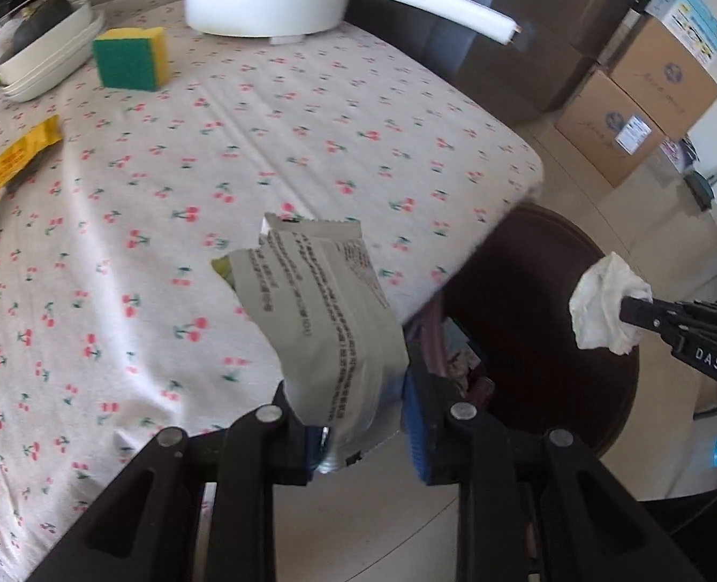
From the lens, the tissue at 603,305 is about eighteen centimetres away.
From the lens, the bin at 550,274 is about thirty-five centimetres away.
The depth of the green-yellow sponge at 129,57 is nineteen centimetres.
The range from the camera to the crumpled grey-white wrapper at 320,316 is eight centimetres.
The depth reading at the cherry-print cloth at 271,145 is twenty-two centimetres.
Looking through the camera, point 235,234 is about eighteen centimetres away.
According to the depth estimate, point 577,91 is eighty-five centimetres from the camera.
